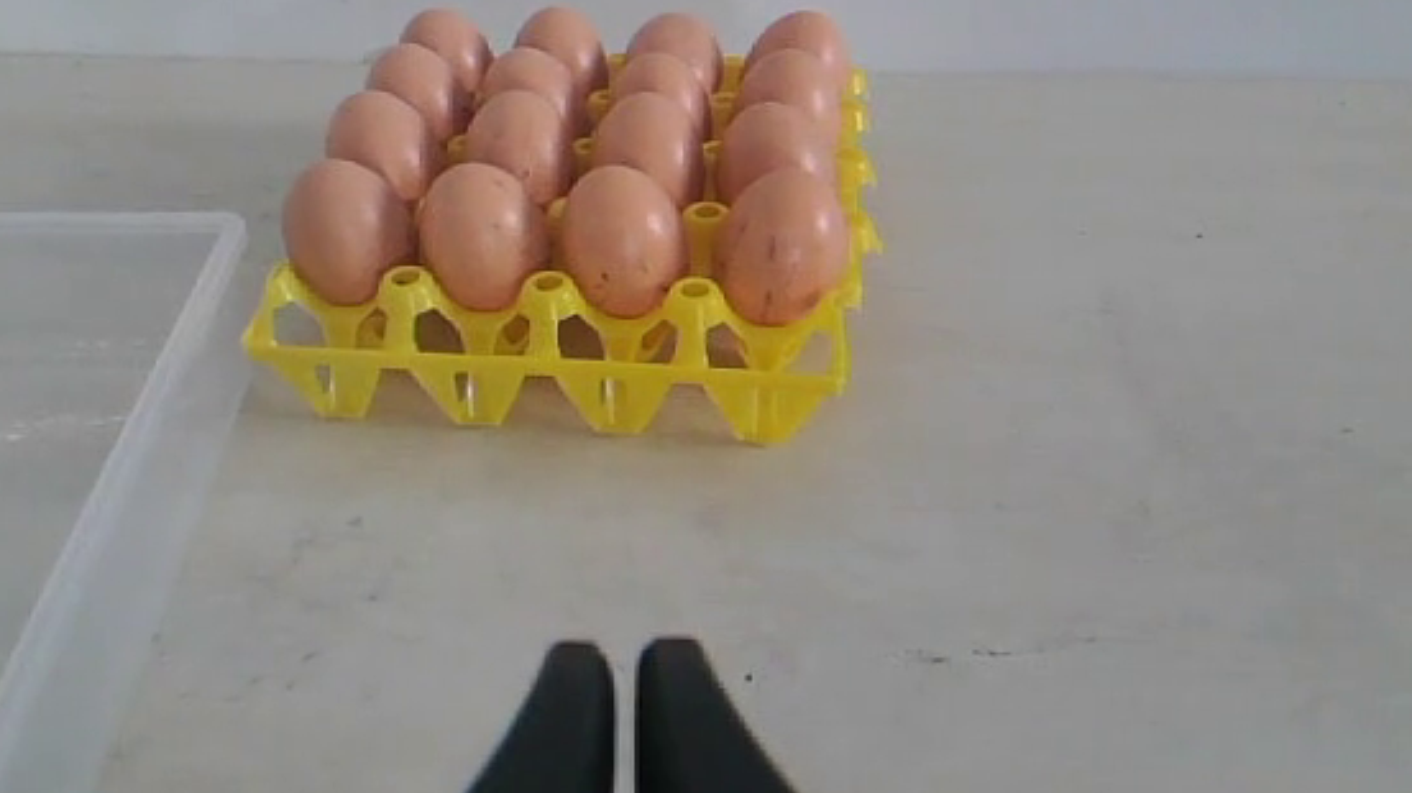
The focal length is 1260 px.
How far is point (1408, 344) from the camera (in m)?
0.458
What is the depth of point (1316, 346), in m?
0.458
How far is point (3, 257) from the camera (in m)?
0.521
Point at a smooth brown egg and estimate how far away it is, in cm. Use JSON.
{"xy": [622, 223], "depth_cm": 41.7}
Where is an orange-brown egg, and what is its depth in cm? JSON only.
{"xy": [651, 136], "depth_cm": 44.4}
